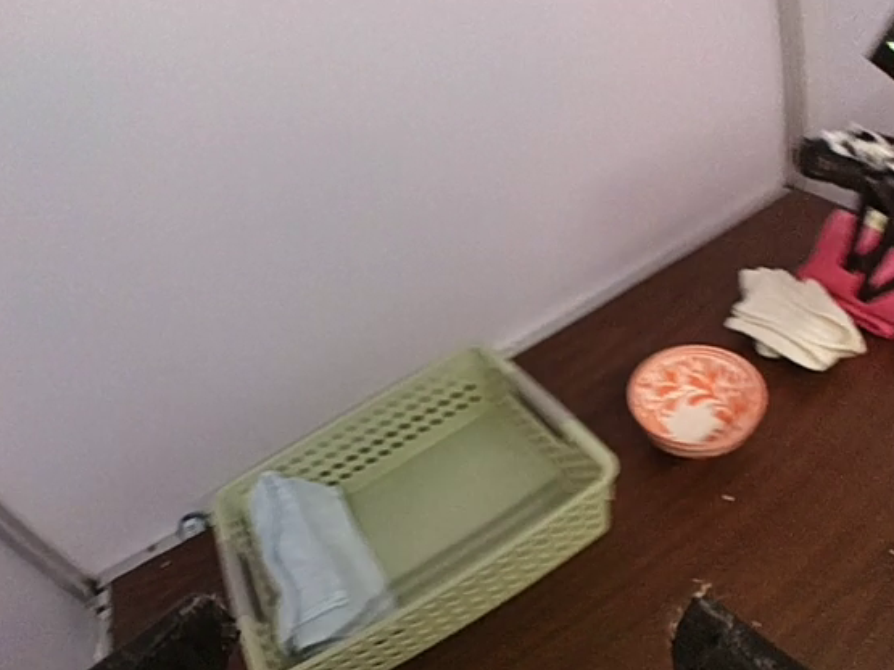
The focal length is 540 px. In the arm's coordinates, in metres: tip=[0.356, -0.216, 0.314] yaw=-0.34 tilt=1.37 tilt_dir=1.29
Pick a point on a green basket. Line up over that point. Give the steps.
Green basket: at (558, 437)
Spot straight below the gripper: below the image
Gap right in the image ≈ 0.025 m
Gap up in the image ≈ 0.265 m
Image right, in the arm's axes = (cos(yaw), sin(yaw)) = (cos(-0.34), sin(-0.34)) = (0.943, -0.333)
Image up, in the arm's axes = (-sin(yaw), cos(yaw)) = (0.333, 0.943)
Move = gap right × image right + gap up × image up = 0.025 × (0.943, -0.333) + 0.265 × (0.333, 0.943) = (0.112, 0.242) m
Target = tip + move = (0.356, -0.216) + (0.112, 0.242) = (0.468, 0.026) m
Length of the move = √(0.112² + 0.242²) = 0.267 m
Lined up to begin with (within 0.02 m)? 0.267 ≥ 0.02, so no
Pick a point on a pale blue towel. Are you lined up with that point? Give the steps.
Pale blue towel: at (308, 570)
Spot straight below the gripper: below the image
Gap right in the image ≈ -0.179 m
Gap up in the image ≈ 0.171 m
Image right, in the arm's axes = (cos(yaw), sin(yaw)) = (cos(-0.34), sin(-0.34)) = (0.943, -0.333)
Image up, in the arm's axes = (-sin(yaw), cos(yaw)) = (0.333, 0.943)
Move = gap right × image right + gap up × image up = -0.179 × (0.943, -0.333) + 0.171 × (0.333, 0.943) = (-0.112, 0.221) m
Target = tip + move = (0.356, -0.216) + (-0.112, 0.221) = (0.244, 0.005) m
Length of the move = √((-0.112)² + 0.221²) = 0.248 m
Lined up (within 0.02 m)? 0.248 ≥ 0.02, so no
